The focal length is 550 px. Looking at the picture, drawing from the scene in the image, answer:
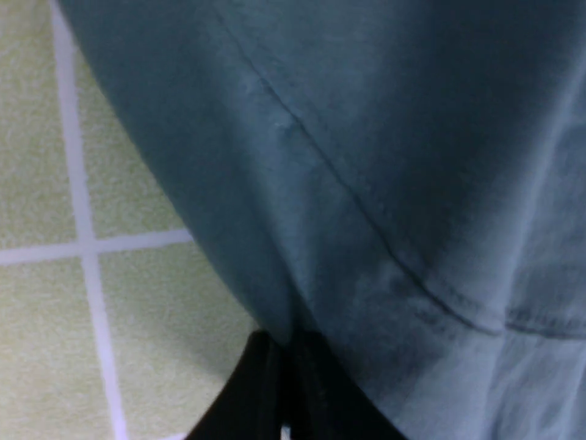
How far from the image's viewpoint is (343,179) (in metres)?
0.109

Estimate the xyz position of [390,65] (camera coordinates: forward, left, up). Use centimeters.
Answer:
(10.5, -1.8, 2.9)

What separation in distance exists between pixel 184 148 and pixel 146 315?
3.5cm

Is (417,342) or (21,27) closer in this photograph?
(21,27)

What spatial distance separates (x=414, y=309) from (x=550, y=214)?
1.49 inches

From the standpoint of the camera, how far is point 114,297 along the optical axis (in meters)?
0.106

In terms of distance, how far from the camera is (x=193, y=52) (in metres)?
0.094

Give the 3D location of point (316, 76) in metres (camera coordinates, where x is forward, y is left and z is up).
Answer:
(0.101, -0.004, 0.026)

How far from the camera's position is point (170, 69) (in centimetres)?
9.5

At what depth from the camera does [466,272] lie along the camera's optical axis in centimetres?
11.9

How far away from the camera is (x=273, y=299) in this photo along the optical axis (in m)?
0.111

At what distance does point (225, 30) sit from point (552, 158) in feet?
0.239

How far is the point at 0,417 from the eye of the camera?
0.352ft

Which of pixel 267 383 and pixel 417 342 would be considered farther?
pixel 417 342

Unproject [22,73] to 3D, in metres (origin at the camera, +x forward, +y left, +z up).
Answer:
(0.088, 0.044, 0.024)

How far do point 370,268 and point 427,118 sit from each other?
0.032m

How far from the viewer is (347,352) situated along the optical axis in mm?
114

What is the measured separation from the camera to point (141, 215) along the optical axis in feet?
0.336

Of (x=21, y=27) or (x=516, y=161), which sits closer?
(x=21, y=27)

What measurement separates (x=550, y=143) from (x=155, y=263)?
0.275 feet

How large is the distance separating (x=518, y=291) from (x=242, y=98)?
3.00 inches
